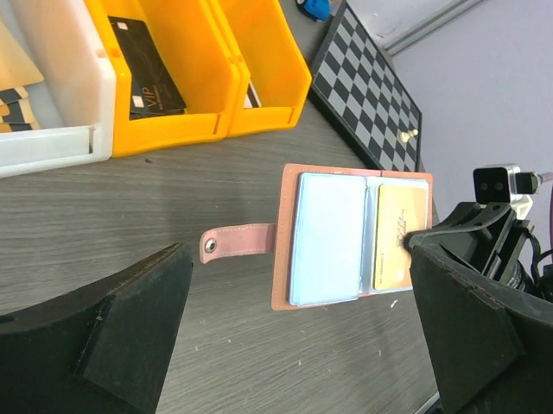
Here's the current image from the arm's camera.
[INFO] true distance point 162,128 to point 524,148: 70.1 centimeters
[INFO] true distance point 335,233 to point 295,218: 3.7 centimeters
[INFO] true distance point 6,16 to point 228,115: 18.1 centimeters
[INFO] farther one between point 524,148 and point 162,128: point 524,148
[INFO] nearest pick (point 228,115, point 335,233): point 335,233
